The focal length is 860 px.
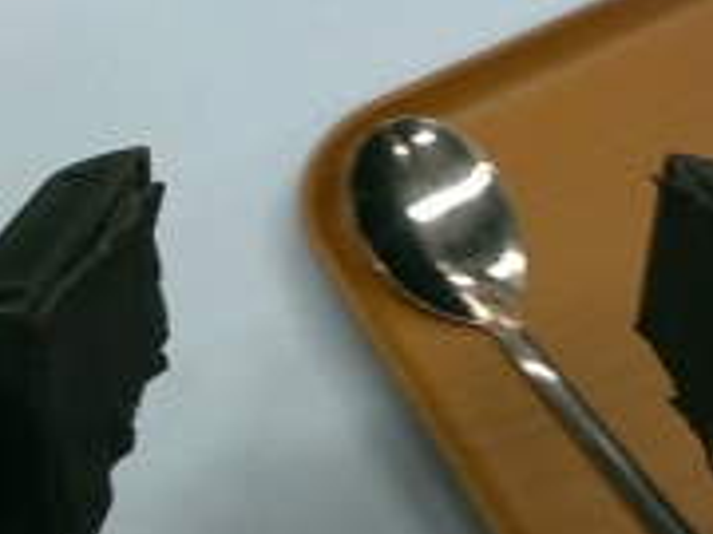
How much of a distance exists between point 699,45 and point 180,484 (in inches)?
6.98

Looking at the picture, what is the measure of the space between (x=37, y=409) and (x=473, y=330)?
0.133 metres

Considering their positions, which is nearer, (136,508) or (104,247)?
(104,247)

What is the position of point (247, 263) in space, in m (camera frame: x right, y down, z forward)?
(-0.027, -0.001, 0.212)

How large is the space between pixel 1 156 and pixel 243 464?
0.122 metres

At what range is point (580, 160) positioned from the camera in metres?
0.217

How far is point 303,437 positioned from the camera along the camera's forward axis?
0.608 ft

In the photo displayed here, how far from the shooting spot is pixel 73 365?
76mm

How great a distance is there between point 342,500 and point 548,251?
74 mm

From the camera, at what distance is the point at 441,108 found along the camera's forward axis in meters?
0.226

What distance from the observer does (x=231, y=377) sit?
7.68 inches

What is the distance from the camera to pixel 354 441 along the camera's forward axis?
0.184 metres

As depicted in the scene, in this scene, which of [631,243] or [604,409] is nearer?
[604,409]

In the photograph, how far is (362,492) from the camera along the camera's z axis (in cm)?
17.8

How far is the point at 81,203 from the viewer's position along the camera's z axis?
0.290 ft

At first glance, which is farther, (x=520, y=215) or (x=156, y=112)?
(x=156, y=112)

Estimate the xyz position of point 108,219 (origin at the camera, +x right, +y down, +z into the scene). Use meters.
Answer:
(-0.026, -0.005, 0.088)

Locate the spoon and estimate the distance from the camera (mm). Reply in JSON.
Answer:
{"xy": [477, 278], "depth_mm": 197}
